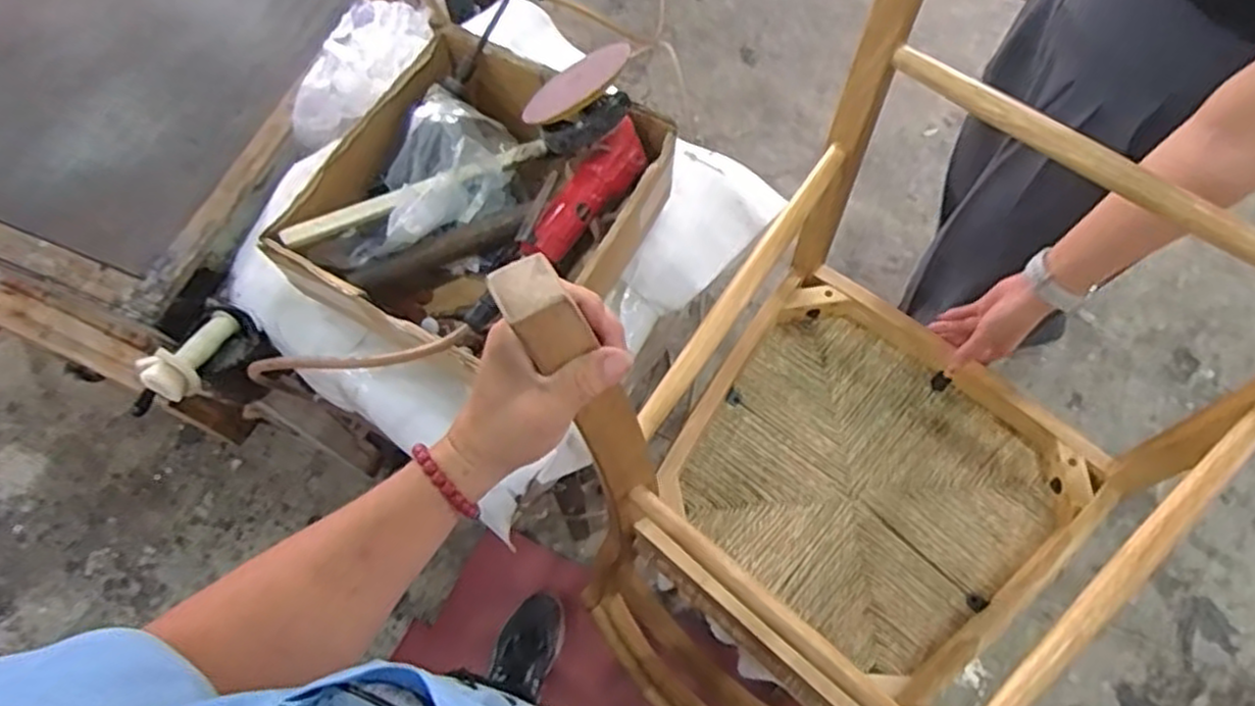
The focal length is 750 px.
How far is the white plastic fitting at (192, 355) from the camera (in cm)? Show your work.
Edges: (143, 386), (240, 325)
Actual size ≈ 12.9 cm
Size in pixels = √((240 − 143)² + (386 − 325)²) = 115 px
Depth = focal length × actual size / size in pixels = 750 × 12.9 / 115 = 84.1 cm
